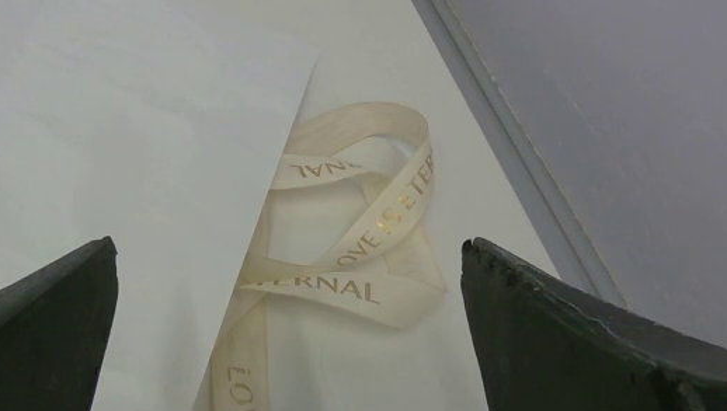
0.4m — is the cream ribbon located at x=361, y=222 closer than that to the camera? yes
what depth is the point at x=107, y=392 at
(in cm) approximately 20.4cm
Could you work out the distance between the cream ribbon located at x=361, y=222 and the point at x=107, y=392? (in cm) approximately 13.5cm
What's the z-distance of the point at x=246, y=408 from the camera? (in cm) approximately 22.5cm
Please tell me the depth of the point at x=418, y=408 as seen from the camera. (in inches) approximately 9.9in
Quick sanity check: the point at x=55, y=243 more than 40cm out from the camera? no
